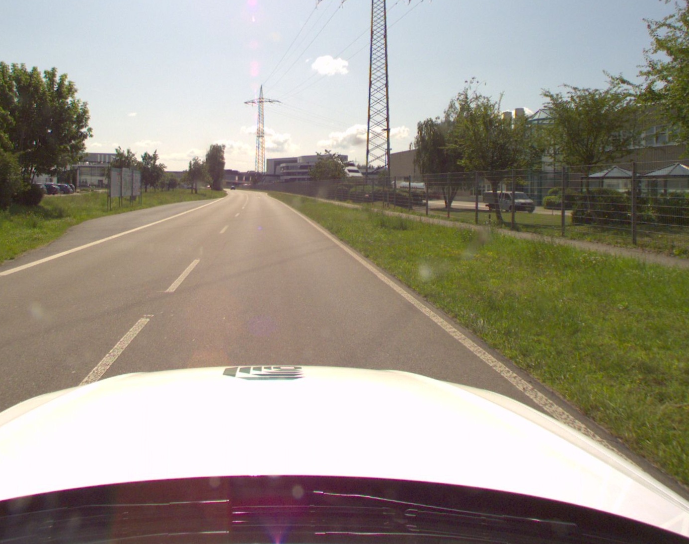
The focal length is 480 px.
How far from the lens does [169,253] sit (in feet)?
34.7

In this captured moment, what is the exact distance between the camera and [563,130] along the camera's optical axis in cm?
1792

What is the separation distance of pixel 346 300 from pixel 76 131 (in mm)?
21556

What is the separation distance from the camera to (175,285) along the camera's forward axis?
23.7 ft

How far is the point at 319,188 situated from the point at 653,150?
43217 mm

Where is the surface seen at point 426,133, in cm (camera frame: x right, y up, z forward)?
(740, 1300, 4610)

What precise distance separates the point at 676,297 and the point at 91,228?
16886mm

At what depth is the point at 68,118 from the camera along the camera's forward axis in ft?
67.9

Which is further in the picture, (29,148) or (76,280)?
(29,148)

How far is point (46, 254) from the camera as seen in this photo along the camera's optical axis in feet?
33.6

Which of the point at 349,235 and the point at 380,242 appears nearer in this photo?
the point at 380,242

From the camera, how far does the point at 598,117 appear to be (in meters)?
16.1

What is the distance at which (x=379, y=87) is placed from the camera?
6162 cm

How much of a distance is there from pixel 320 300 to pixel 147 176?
6631 centimetres

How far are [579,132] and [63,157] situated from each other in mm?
23309

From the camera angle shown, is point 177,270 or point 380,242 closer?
point 177,270

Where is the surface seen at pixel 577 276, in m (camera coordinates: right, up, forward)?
(3.58, 0.01, 8.63)

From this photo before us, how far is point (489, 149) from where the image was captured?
836 inches

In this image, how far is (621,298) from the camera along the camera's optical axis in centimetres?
701

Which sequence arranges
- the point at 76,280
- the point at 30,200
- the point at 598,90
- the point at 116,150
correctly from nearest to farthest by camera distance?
the point at 76,280
the point at 598,90
the point at 30,200
the point at 116,150

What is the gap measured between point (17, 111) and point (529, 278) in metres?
23.5

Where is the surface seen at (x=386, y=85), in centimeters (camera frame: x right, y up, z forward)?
(536, 2477, 6381)

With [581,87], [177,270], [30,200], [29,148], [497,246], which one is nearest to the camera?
[177,270]
